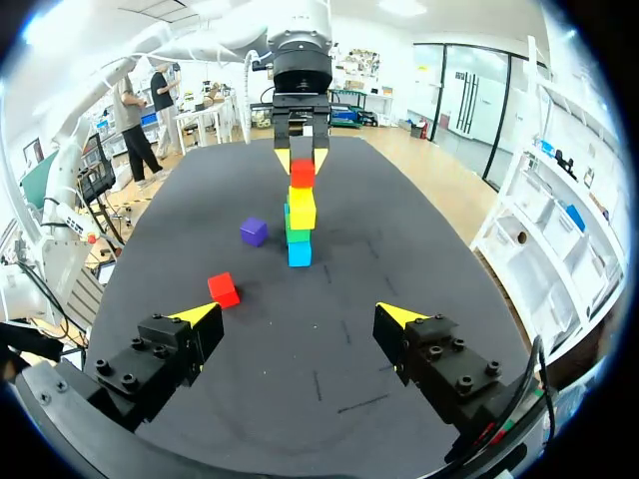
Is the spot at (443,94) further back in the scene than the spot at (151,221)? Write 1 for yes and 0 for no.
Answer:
1
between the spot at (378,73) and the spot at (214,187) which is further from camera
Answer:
the spot at (378,73)
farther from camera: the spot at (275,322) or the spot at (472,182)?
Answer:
the spot at (472,182)
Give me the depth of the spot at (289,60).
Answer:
168 mm
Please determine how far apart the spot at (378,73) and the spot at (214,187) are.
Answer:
4905 mm
